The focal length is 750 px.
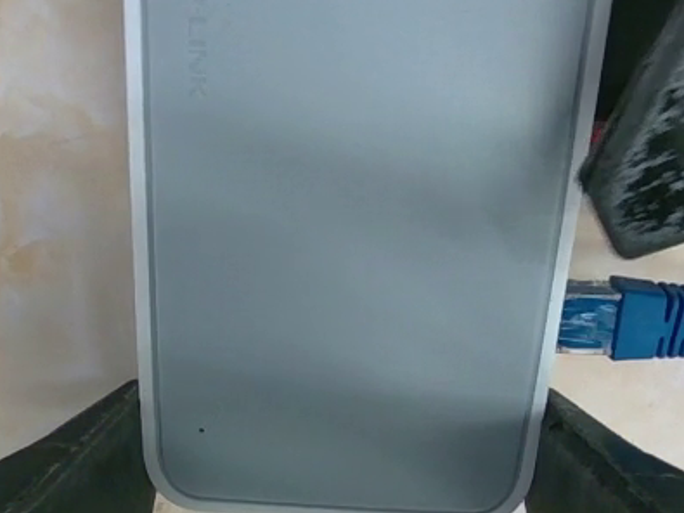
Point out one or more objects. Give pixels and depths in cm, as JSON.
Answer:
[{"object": "blue plug", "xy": [646, 321], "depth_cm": 13.1}]

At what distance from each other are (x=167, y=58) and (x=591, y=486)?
8.9 cm

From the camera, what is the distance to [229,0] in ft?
0.380

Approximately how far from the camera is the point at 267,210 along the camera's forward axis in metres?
0.121

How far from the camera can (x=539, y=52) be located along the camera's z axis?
0.116 meters

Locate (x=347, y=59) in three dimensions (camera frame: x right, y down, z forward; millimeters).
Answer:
(1, -30, 117)

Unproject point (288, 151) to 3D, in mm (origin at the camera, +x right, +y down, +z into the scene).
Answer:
(-9, -16, 119)

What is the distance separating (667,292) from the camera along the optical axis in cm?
13.2

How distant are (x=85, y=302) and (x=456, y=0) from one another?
0.294 feet

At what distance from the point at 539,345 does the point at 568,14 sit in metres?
0.052

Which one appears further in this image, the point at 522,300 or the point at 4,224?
the point at 4,224

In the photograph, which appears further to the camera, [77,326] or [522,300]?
[77,326]

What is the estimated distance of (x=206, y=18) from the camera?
116 millimetres

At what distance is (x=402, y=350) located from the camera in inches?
4.91

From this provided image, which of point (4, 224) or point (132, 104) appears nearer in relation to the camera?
point (132, 104)

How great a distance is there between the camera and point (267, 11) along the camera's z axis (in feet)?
0.380

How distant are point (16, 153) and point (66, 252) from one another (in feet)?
0.068

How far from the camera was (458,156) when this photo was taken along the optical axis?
4.68 inches
